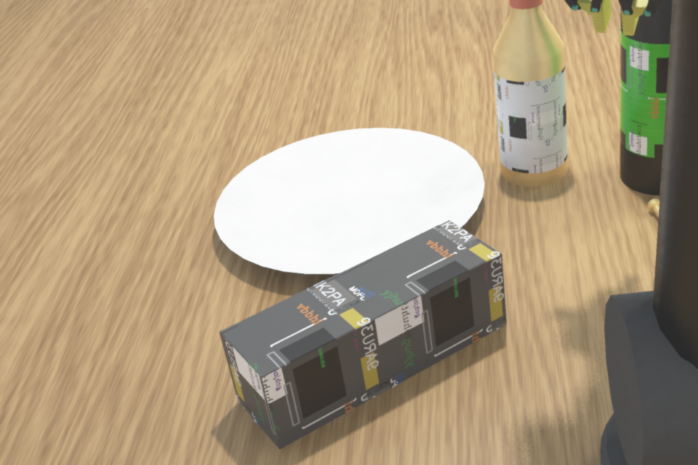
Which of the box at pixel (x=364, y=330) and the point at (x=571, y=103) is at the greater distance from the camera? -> the point at (x=571, y=103)
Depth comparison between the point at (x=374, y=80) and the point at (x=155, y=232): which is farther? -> the point at (x=374, y=80)
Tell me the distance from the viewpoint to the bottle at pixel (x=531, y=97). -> approximately 93.6 cm
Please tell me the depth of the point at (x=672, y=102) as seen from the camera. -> approximately 48.1 cm
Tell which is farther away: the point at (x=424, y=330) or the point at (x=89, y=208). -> the point at (x=89, y=208)
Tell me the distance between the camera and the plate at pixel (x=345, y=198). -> approximately 101.1 cm
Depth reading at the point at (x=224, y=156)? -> approximately 112.9 cm
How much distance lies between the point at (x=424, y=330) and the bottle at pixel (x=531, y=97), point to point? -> approximately 27.8 cm
